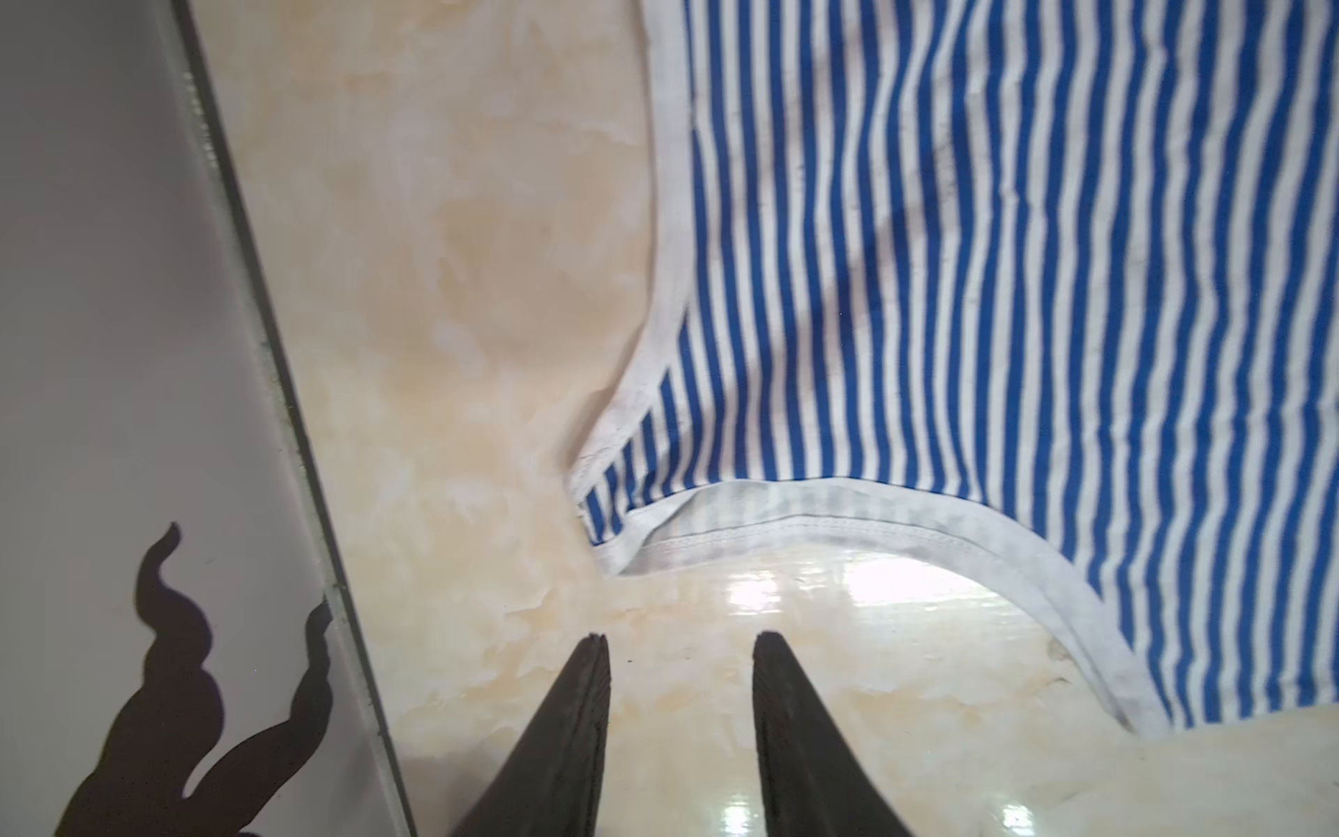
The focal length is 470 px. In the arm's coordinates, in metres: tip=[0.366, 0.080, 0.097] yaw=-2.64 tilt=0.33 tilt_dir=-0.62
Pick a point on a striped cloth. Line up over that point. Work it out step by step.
Striped cloth: pixel (997, 294)
Spot straight below the gripper: (705, 507)
Error right in the image ~ 0.093 m
Error up in the image ~ 0.072 m
Image right, in the arm's axes = (cos(yaw), sin(yaw)) = (cos(-2.64), sin(-2.64)) = (-0.877, -0.481)
Image up, in the arm's axes = (-sin(yaw), cos(yaw)) = (0.481, -0.877)
Move = error right * image right + error up * image up = 0.093 * (-0.877, -0.481) + 0.072 * (0.481, -0.877) = (-0.047, -0.108) m
Target = tip + move = (0.366, 0.080) + (-0.047, -0.108) = (0.319, -0.028) m
Distance to move = sqrt((-0.047)**2 + (-0.108)**2) = 0.118 m
Already lined up (within 0.02 m)? 0.118 >= 0.02, so no
